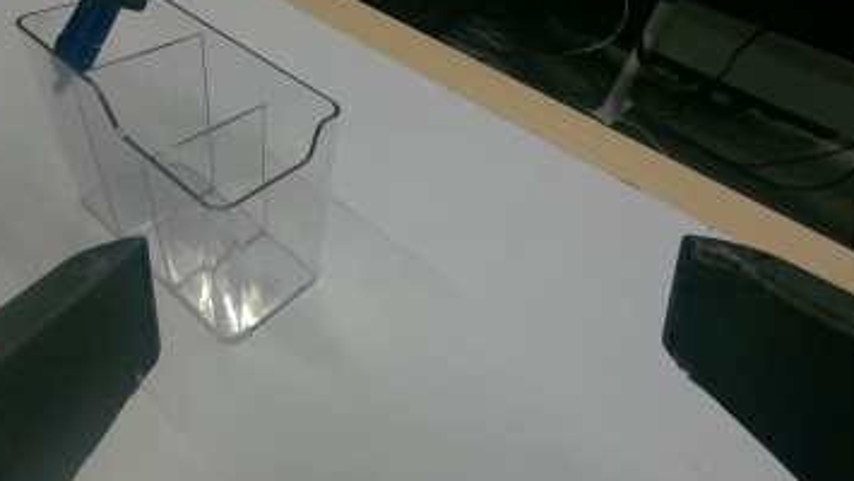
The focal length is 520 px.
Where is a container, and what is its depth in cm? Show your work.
Position in the image: (203, 167)
Endpoints: (62, 8), (316, 262)
Size in the image = sqrt((316 - 62)^2 + (262 - 8)^2) = 359 px
True size: about 15.0 cm
Distance = focal length * true size / size in the image = 520 * 15.0 / 359 = 21.7 cm
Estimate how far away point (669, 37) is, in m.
1.414
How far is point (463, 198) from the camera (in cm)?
31.4
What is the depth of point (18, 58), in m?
0.356
